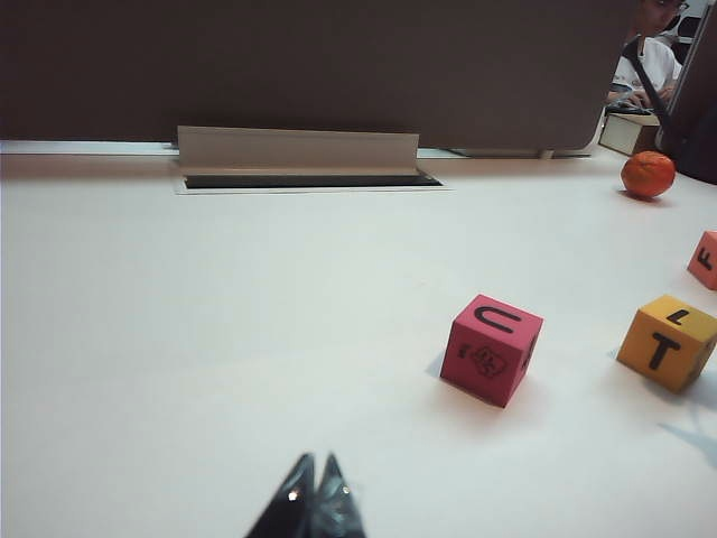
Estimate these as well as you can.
Tell me which way, left or right, the TCP should go for the yellow block seen at [670, 339].
A: left
B: right
-> B: right
tcp to the yellow block seen at [670, 339] along the approach axis, how far
A: 234.9 cm
B: 25.0 cm
C: 111.3 cm
D: 52.7 cm
-> B: 25.0 cm
How far forward until the jaws are level with the pink-red block seen at [494, 335]?
A: 46.6 cm
B: 9.7 cm
C: 4.4 cm
D: 21.3 cm
-> D: 21.3 cm
Sideways, where's the pink-red block seen at [494, 335] compared to the fingertips?
A: 9.2 cm to the left
B: 9.2 cm to the right
-> B: 9.2 cm to the right
